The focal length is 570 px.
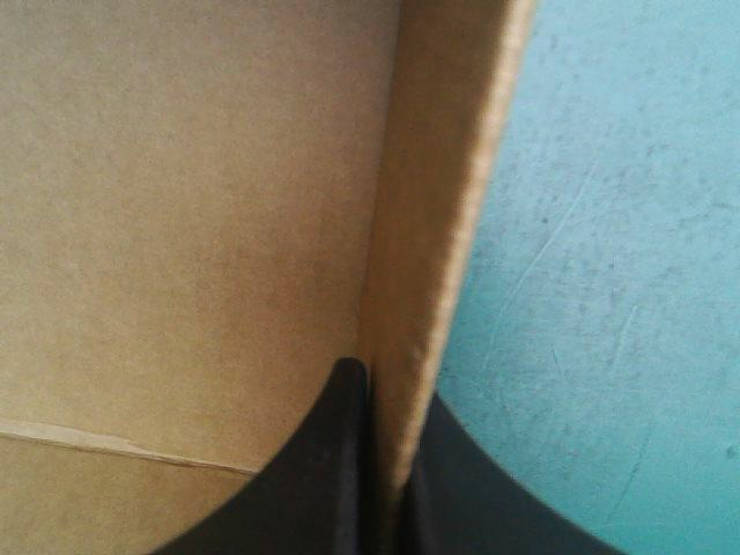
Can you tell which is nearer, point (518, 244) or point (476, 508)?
point (476, 508)

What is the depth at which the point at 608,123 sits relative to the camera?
9.01 inches

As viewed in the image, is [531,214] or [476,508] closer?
[476,508]

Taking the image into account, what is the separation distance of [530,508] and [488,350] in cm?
17.0

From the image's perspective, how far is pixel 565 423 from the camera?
0.767 ft

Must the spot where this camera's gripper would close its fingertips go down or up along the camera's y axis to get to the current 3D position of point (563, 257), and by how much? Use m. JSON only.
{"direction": "up", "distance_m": 0.029}

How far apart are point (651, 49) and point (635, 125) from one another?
0.030 metres

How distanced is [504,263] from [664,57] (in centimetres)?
10.1

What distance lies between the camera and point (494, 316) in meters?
0.235

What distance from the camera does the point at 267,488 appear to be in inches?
2.91

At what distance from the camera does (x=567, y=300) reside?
23.2 cm

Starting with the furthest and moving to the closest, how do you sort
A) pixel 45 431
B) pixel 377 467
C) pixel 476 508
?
pixel 45 431
pixel 377 467
pixel 476 508

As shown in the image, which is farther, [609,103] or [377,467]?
[609,103]

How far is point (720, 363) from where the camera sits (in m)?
0.227

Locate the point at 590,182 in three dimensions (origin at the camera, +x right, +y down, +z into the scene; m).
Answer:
(0.089, -0.027, 0.230)

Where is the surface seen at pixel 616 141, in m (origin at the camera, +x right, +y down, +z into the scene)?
(0.098, -0.043, 0.229)

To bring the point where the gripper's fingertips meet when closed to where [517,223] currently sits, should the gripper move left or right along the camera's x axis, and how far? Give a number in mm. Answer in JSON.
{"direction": "right", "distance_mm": 59}

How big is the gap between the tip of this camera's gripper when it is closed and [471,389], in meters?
0.124

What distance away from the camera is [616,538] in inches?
9.19

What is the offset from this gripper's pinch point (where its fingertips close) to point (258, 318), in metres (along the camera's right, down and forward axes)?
(-0.040, -0.008, 0.080)

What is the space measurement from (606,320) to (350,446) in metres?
0.176

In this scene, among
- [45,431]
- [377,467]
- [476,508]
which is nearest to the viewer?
[476,508]

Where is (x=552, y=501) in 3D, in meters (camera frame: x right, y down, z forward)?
(0.075, 0.103, 0.235)

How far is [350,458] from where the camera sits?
82mm

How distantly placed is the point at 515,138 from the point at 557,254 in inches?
1.99

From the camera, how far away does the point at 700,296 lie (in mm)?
227

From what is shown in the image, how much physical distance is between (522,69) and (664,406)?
146 mm
